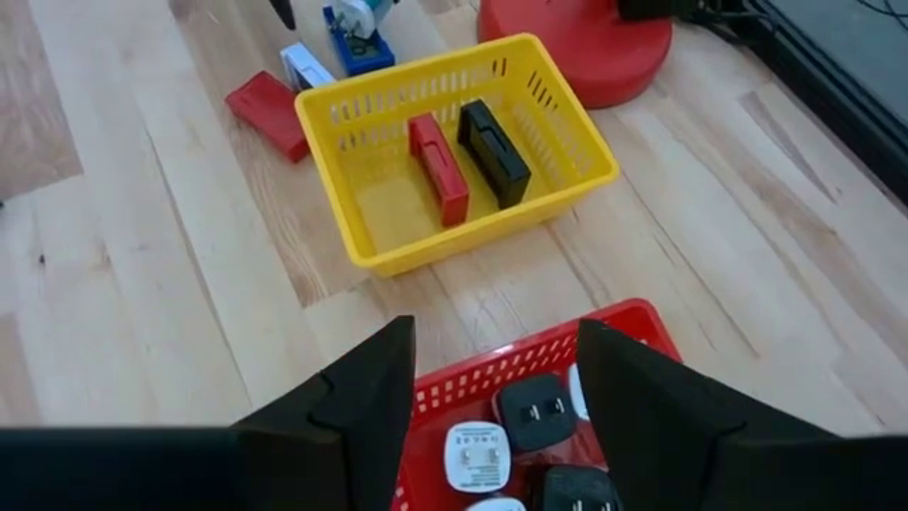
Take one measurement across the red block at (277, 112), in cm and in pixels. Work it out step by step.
Real span: about 3.4 cm
Endpoints: (261, 132), (293, 94)
Span in the image = sqrt((293 - 261)^2 + (132 - 94)^2) = 50 px
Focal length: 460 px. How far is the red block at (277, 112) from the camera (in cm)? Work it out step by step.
Depth = focal length * real span / span in the image = 460 * 3.4 / 50 = 31.3 cm
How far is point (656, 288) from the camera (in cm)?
29.0
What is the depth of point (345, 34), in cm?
32.9
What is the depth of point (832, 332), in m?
0.288
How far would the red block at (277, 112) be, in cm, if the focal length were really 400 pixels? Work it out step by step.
Depth = focal length * real span / span in the image = 400 * 3.4 / 50 = 27.2 cm
